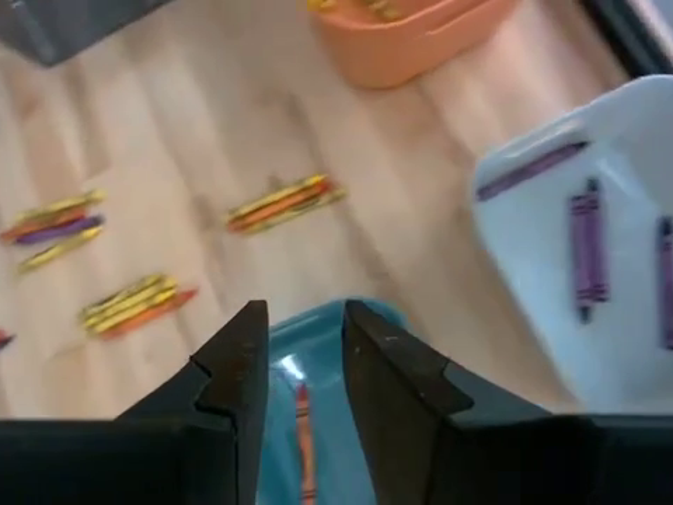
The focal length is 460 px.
1. If the purple crayon at pixel column 548, row 160 were pushed to the right in the image, would it end up nearer the photo's centre?
no
2. Which side edge of the image, left or right, would the white bin at pixel column 648, row 125 reach first if pushed sideways along the shortest route out?
right
3. Looking from the camera, should the label 'the orange-red crayon at pixel column 175, row 302 is on the left of the purple crayon at pixel column 548, row 160' be rejected?
no
